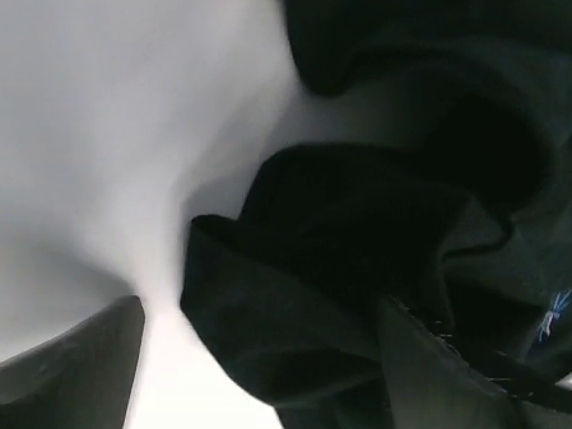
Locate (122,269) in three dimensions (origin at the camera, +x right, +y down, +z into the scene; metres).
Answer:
(-0.046, 0.015, 0.138)

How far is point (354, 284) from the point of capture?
13.6 cm

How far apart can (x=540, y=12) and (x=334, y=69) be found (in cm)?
8.2

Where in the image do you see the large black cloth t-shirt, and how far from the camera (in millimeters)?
(412, 194), 145 millimeters

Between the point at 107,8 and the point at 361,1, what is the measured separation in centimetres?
6.8

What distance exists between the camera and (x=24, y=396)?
2.93 inches

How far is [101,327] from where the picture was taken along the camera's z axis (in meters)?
0.11

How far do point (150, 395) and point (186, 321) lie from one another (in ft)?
0.10

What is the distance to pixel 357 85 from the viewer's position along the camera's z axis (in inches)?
6.17

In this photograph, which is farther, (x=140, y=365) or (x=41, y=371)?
(x=140, y=365)

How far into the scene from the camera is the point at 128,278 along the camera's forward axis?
140 millimetres

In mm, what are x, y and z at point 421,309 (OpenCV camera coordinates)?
(38, 27, 142)

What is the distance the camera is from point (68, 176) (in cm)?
11.6

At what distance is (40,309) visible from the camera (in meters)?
0.13

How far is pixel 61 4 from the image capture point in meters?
0.10

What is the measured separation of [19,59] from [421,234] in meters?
0.11

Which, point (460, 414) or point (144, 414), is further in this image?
point (144, 414)

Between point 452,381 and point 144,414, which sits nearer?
point 452,381
